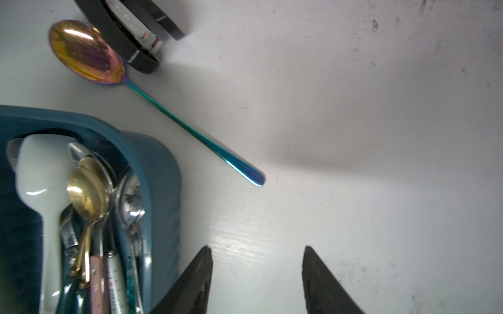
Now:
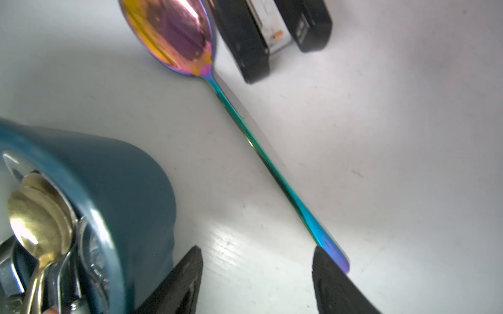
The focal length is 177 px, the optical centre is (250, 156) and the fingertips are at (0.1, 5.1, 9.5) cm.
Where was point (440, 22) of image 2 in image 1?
out of view
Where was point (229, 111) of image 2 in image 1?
[146, 98]
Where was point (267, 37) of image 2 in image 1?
[138, 39]
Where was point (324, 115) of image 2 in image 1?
[208, 75]
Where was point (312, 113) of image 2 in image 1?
[199, 78]
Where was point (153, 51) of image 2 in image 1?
[84, 75]
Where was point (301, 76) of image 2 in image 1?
[183, 56]
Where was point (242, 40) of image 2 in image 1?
[120, 46]
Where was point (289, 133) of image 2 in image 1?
[189, 97]
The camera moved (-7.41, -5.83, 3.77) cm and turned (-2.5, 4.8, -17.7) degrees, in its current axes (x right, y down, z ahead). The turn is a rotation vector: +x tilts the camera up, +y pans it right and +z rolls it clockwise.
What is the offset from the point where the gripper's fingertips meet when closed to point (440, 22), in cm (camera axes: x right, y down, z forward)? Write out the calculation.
Match in image 1: out of view, so can't triangulate
Depth by eye ≈ 10.6 cm
Right of the camera ≈ 11.5 cm
Down from the camera ≈ -7.5 cm
Offset = (right, down, depth) − fingertips = (11.5, -7.5, 10.6) − (0.1, 5.1, 9.5) = (11.4, -12.6, 1.1) cm
Would the fingertips close on that exact spot? no
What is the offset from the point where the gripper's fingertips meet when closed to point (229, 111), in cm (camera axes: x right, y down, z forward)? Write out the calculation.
Match in image 1: (146, 98)
Lens distortion: small
Corrected for the turn = (146, 98) rotated by (2.5, -4.8, 17.7) degrees = (149, 53)
Parallax in x = 149 − 229 = -80 px
Pixels from centre = 149 − 250 = -101 px
Depth = (focal length × move right − pixels from centre × move ahead) / parallax = (177 × (-7.41) − (-101) × 3.77) / (-80) = (-1311.57 − (-380.77)) / (-80) = -930.8 / (-80) = 11.6 cm
Right of the camera ≈ -1.4 cm
Down from the camera ≈ -2.7 cm
Offset = (right, down, depth) − fingertips = (-1.4, -2.7, 11.6) − (0.1, 5.1, 9.5) = (-1.5, -7.8, 2.1) cm
Would the fingertips close on that exact spot? no
